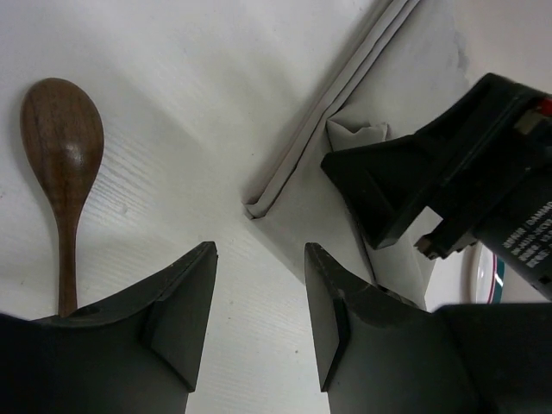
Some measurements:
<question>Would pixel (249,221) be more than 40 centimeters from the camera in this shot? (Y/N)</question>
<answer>N</answer>
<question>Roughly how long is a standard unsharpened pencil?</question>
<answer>About 19 cm</answer>
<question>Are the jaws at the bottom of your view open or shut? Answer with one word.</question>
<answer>Open</answer>
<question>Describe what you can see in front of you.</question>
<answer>A dark wooden spoon lies on a pale surface to the left, and a greyish piece of cloth is on the right. A black mechanical gripper reaches in from the right over the cloth. My own two black jaws are at the bottom of the view.</answer>
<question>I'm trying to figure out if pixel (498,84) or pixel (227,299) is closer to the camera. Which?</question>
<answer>Looks like pixel (498,84).</answer>
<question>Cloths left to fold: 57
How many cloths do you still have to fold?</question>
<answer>I still have 57 cloths to fold.</answer>
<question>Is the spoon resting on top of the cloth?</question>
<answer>No, it's beside it.</answer>
